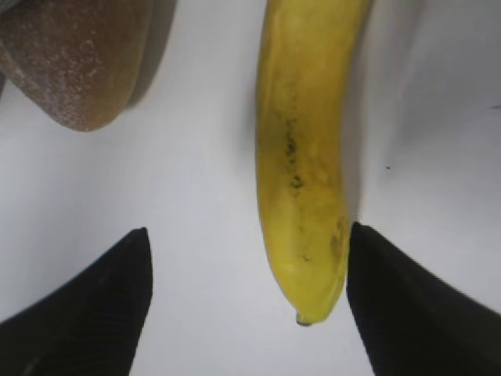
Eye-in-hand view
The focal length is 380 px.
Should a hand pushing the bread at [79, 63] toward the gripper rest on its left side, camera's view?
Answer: Yes.
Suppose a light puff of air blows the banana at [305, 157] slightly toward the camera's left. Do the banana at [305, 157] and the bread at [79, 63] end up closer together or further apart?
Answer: Closer together.
